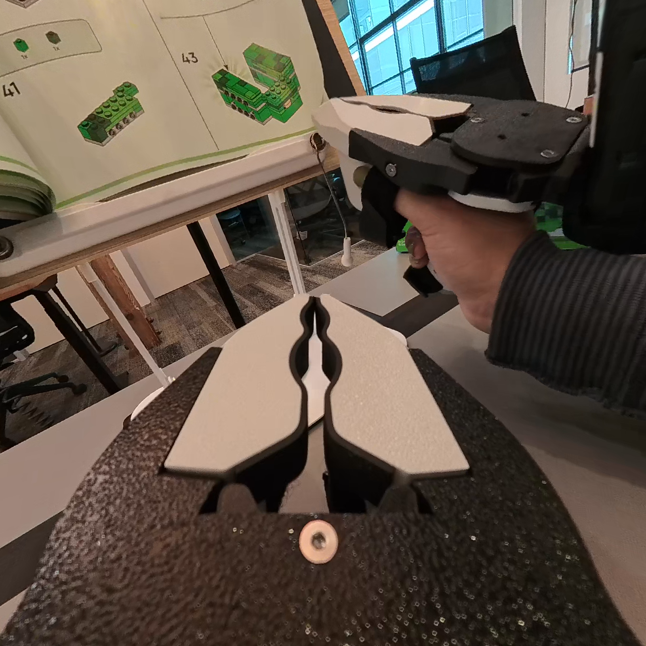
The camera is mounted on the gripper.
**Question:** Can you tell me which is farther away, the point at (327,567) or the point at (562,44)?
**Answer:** point at (562,44)

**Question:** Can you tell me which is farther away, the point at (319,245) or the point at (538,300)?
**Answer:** point at (319,245)

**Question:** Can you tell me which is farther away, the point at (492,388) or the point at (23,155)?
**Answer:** point at (492,388)

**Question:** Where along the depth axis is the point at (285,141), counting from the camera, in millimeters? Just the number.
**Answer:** 217

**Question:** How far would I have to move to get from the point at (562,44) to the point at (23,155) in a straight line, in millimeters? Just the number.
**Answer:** 4695

